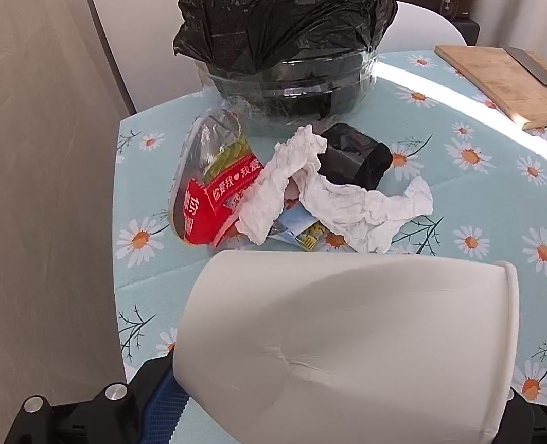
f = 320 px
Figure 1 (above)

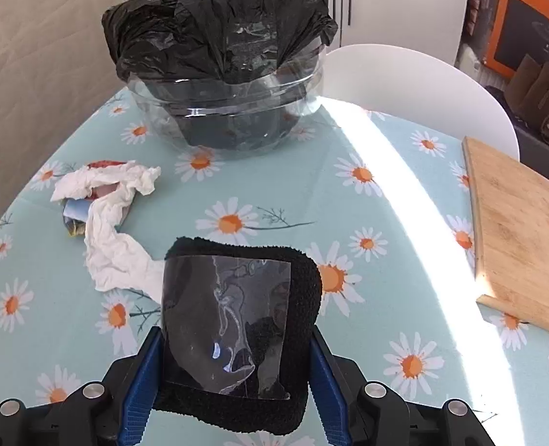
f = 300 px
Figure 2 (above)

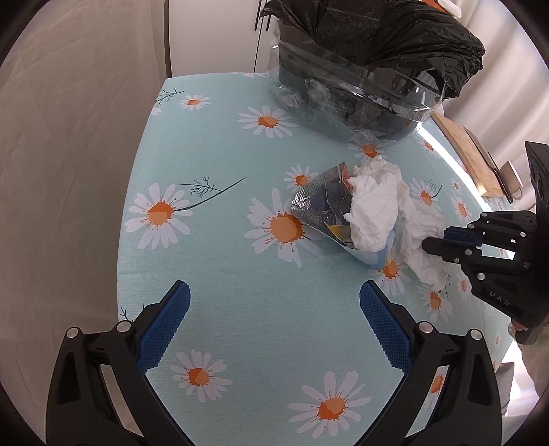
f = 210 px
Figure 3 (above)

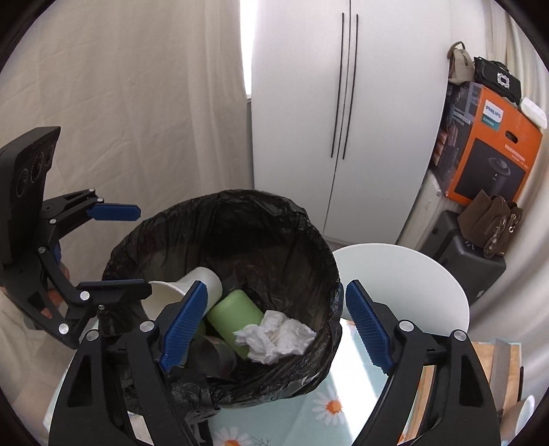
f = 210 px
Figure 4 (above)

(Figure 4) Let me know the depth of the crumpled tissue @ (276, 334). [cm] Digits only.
21.5
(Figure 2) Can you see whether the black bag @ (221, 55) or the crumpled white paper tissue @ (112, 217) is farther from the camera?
crumpled white paper tissue
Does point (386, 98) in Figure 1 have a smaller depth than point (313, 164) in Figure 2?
No
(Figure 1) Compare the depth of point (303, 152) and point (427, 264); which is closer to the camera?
point (427, 264)
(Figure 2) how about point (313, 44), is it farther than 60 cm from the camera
No
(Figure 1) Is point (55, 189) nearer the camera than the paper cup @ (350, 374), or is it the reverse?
paper cup @ (350, 374)
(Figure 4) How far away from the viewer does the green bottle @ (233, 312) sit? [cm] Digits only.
24.1
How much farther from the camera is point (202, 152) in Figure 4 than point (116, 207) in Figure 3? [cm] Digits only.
34.5
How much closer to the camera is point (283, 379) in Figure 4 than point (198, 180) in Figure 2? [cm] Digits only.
20.8
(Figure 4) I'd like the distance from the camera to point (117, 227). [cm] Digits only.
50.9
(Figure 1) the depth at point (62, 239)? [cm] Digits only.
53.2
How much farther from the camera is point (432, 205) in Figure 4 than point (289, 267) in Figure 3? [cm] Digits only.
65.9
